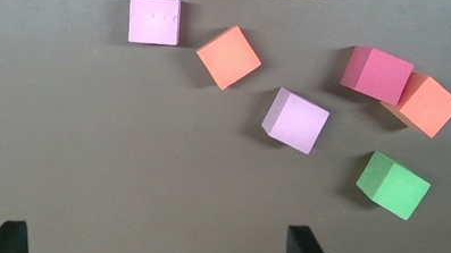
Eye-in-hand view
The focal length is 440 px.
(1) Tell me if the orange block at (228,57) is up or down from the pink block at (293,121) in this photo.
Solution: up
(2) Would the gripper be moving away from the orange block at (228,57) if it traveled left? Return a boolean.
Solution: true
(3) Which side should the pink block at (293,121) be moved toward, right or left in this photo, to come in line with the gripper?
Solution: left
